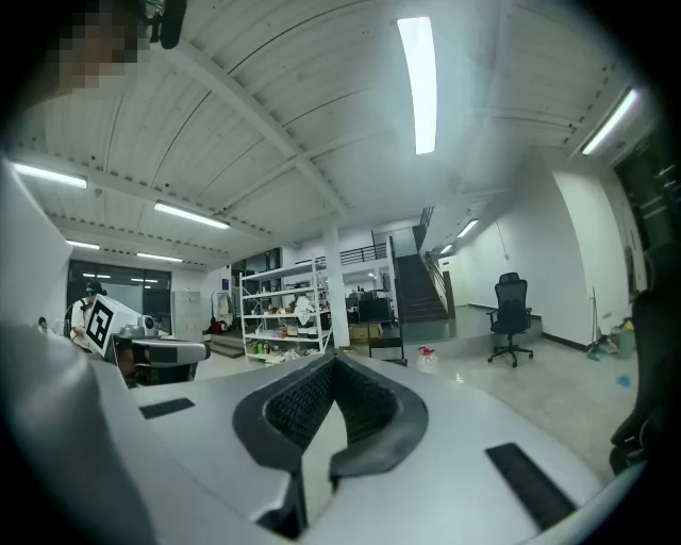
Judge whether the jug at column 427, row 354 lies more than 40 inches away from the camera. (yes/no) Yes
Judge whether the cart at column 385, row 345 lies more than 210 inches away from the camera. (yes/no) No
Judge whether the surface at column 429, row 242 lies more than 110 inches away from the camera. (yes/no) Yes
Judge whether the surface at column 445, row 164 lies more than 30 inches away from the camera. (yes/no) Yes
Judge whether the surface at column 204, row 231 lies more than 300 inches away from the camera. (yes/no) No
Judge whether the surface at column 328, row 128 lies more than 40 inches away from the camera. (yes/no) Yes
